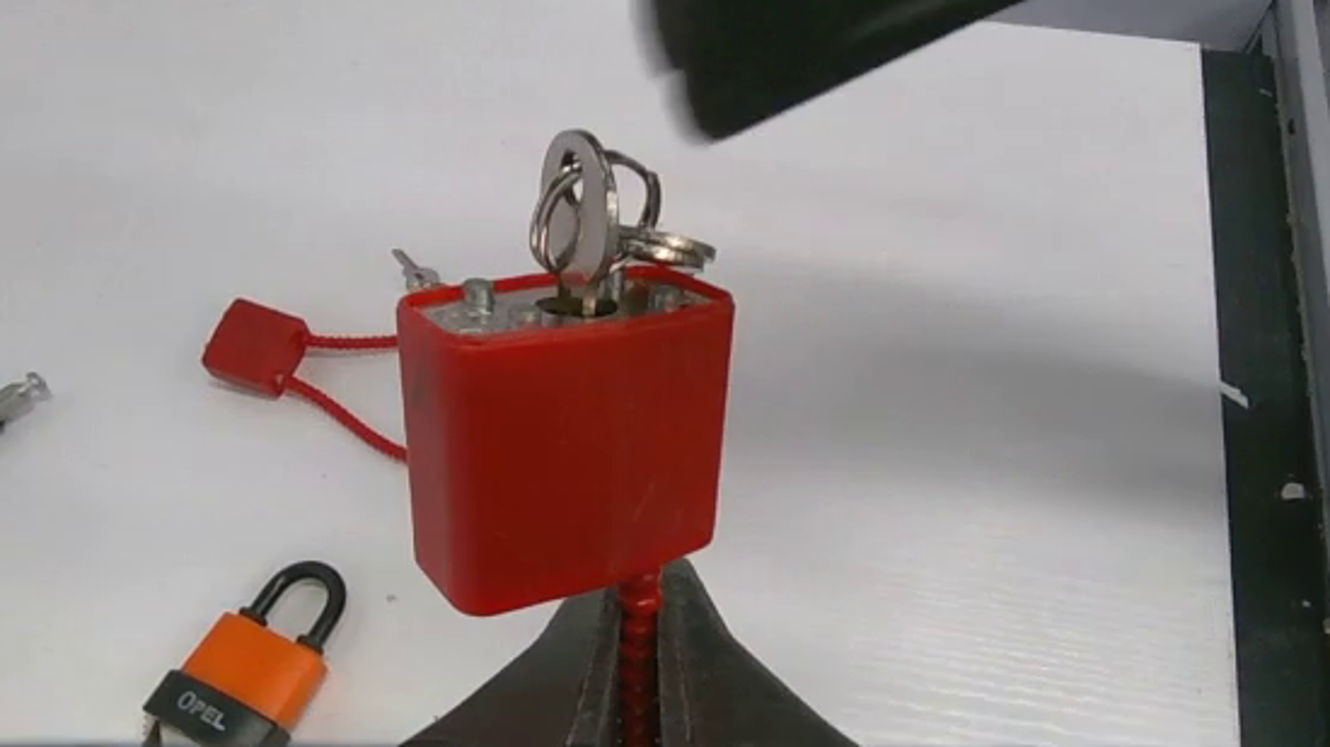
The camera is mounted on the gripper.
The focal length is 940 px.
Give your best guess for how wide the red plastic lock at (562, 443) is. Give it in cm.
Around 3.3 centimetres
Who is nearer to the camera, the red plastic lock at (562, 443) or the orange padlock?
The red plastic lock
